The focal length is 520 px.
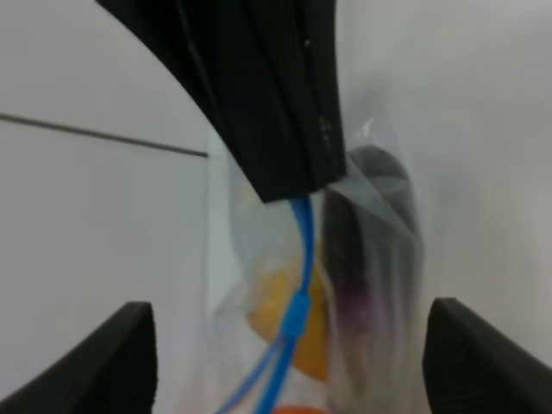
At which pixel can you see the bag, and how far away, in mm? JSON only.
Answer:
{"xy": [379, 216], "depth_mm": 257}

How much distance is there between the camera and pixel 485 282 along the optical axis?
0.214m

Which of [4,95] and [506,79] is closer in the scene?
[506,79]

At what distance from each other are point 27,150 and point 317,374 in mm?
299

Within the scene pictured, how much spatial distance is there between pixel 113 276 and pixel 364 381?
264mm

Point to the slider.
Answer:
(295,315)

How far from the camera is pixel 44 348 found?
39.6 cm

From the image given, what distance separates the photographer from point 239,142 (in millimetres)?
130

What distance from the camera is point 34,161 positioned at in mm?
425

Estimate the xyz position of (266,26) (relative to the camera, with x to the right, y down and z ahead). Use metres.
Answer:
(-0.003, -0.039, 0.113)

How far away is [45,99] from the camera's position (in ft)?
1.461

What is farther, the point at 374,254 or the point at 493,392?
the point at 374,254

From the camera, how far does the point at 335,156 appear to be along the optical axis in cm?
12.9

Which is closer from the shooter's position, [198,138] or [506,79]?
[506,79]

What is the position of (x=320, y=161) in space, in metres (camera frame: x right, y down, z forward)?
(0.010, -0.012, 0.127)

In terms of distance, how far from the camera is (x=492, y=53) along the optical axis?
0.731 ft

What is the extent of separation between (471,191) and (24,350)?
33.3 centimetres

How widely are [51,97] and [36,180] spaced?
0.077 m

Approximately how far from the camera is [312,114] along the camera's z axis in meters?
0.122
